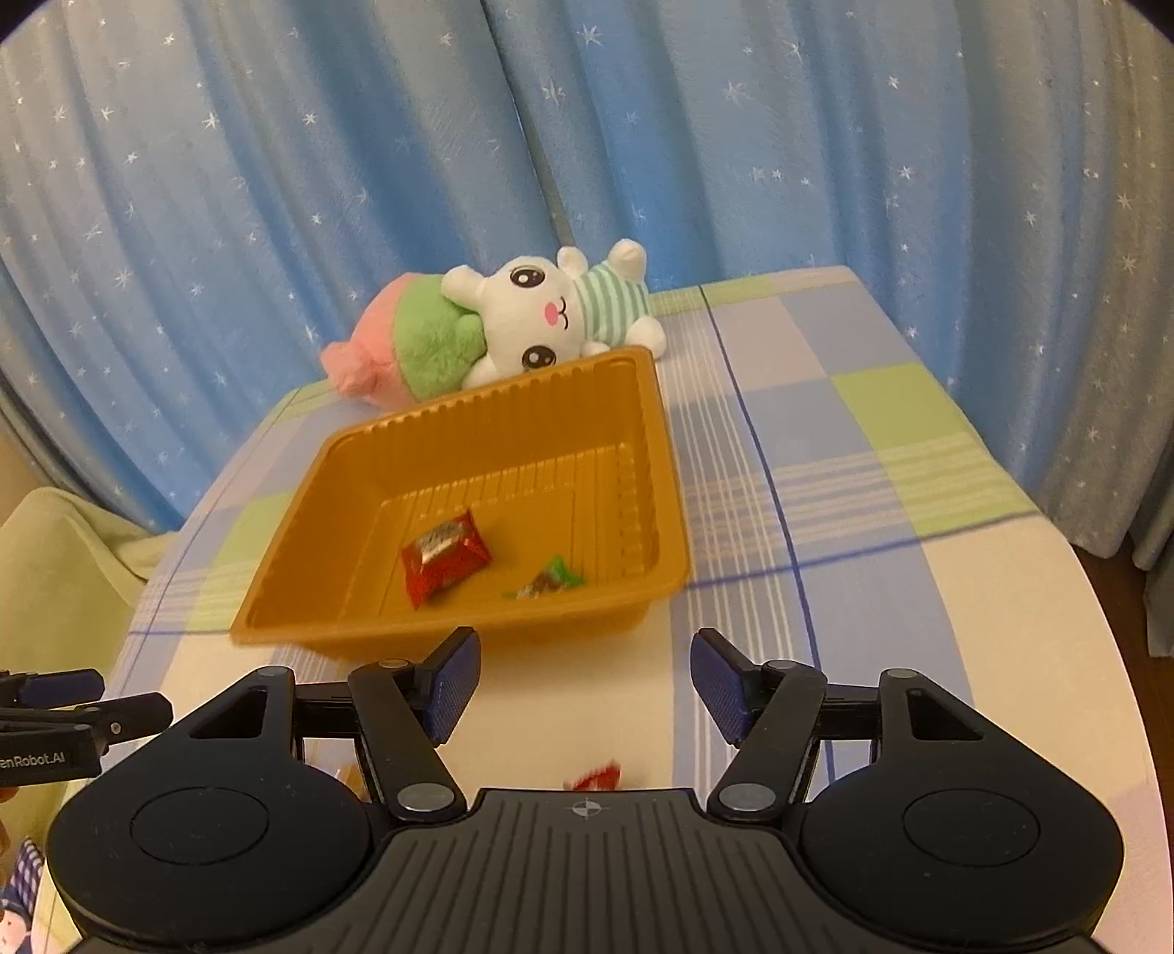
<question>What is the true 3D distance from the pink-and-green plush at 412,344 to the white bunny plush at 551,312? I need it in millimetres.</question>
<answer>127 millimetres.</answer>
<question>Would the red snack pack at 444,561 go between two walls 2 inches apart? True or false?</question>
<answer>True.</answer>
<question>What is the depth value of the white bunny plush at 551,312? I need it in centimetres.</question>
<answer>45.2 centimetres.</answer>
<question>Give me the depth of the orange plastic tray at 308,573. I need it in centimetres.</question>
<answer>35.0 centimetres.</answer>
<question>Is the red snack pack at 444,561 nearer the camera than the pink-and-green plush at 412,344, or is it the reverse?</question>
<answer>The red snack pack.</answer>
